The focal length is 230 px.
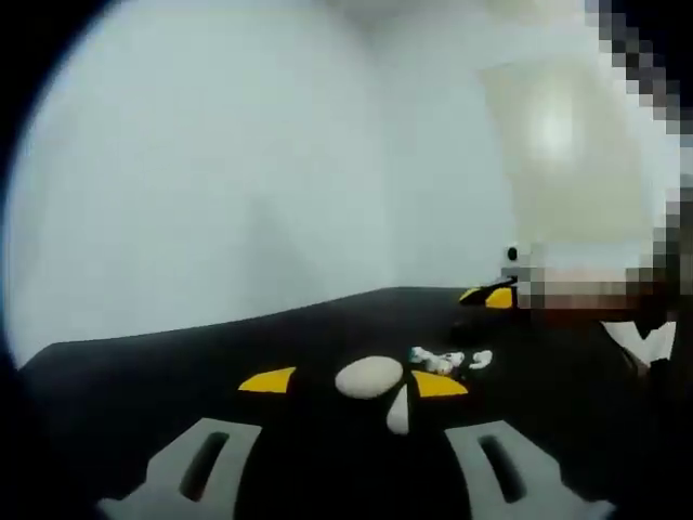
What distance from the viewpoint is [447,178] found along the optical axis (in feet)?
2.46

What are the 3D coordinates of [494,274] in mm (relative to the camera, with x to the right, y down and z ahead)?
(487, 28, 685)

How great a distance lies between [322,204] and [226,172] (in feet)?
0.98

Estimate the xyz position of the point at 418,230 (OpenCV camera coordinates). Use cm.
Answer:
(24.9, -13.8, 84.5)

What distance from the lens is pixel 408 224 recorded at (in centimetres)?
86.6

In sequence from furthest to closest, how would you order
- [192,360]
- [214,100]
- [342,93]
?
1. [342,93]
2. [214,100]
3. [192,360]

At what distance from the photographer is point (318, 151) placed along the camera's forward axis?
0.65 meters

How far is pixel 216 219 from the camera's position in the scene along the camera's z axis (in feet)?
1.48

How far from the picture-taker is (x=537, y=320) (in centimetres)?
28.7

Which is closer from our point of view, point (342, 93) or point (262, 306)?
point (262, 306)

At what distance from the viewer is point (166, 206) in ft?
1.17

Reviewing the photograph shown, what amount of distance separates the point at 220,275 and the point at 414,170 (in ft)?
2.50

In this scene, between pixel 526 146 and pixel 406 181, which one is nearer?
pixel 526 146

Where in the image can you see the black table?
[162,378]

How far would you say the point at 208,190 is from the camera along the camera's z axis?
43.0cm

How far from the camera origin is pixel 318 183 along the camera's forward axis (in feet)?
2.16

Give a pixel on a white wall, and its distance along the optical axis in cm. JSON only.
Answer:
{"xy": [218, 163], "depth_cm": 43.9}

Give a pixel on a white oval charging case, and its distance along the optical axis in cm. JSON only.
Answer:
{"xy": [368, 376], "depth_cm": 17.2}

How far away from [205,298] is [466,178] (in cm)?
87.5

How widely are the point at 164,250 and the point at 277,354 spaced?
13.45 inches
